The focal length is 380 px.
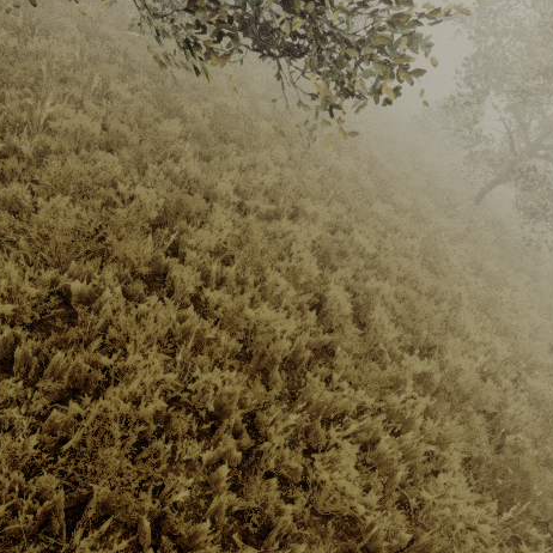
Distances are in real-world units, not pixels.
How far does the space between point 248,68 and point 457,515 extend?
14.0 meters

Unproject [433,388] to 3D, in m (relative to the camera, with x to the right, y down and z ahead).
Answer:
(2.07, 1.46, 5.04)

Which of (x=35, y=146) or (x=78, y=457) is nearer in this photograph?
(x=78, y=457)

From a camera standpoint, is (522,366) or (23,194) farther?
(522,366)

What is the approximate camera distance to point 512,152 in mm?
12401

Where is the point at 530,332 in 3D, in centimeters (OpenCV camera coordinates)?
(506, 110, 759)

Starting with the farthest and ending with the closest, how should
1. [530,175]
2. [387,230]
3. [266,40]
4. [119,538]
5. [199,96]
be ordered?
[530,175] > [199,96] > [387,230] > [266,40] > [119,538]

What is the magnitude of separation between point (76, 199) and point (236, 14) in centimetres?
289

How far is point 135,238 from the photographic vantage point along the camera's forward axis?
457cm

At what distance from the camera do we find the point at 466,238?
425 inches

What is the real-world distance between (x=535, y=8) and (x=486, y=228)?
6317mm

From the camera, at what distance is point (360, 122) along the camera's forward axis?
16864 mm

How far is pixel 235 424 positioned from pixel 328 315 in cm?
226

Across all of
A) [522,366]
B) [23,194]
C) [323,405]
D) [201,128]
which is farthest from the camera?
[201,128]

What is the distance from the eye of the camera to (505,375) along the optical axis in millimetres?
6186

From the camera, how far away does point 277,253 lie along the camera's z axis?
5430 mm

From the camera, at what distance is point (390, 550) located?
337cm

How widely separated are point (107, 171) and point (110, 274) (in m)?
2.12

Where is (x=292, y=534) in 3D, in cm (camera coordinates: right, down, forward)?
(13, 205, 311)

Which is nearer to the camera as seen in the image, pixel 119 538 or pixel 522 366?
pixel 119 538

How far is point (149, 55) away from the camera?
1036 centimetres

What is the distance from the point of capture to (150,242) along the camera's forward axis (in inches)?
176
